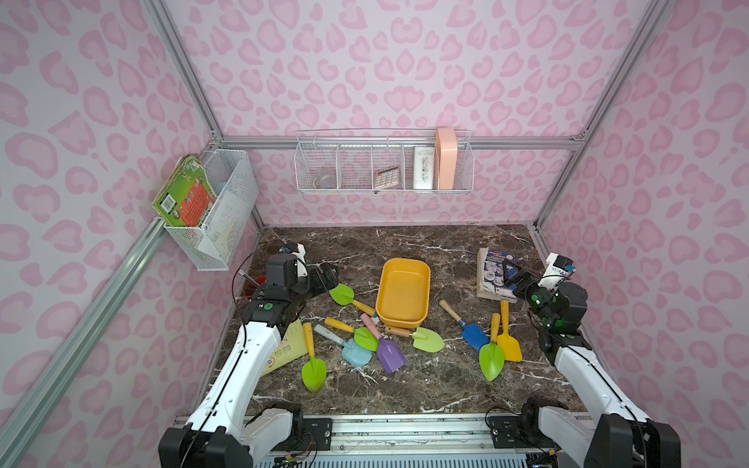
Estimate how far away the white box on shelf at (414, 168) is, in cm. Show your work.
Endpoints: (413, 189), (414, 146)
Physical size ≈ 13.8 cm
Apparent size = sqrt((414 - 413)^2 + (189 - 146)^2) = 43 px
Focal length ≈ 290 px
Distance from the camera = focal length * physical size / apparent size = 290 * 13.8 / 43 = 93.1 cm
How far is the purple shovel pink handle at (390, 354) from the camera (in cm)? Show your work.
Endpoints: (383, 339), (398, 369)
Physical size ≈ 9.5 cm
Apparent size = sqrt((398 - 383)^2 + (369 - 339)^2) = 34 px
Distance from the camera = focal length * physical size / apparent size = 290 * 9.5 / 34 = 81.0 cm
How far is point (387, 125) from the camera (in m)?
0.954
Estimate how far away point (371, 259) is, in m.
1.123
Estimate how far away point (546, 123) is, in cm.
94.7
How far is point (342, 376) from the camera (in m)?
0.848
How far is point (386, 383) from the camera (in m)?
0.836
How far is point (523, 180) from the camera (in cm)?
112.1
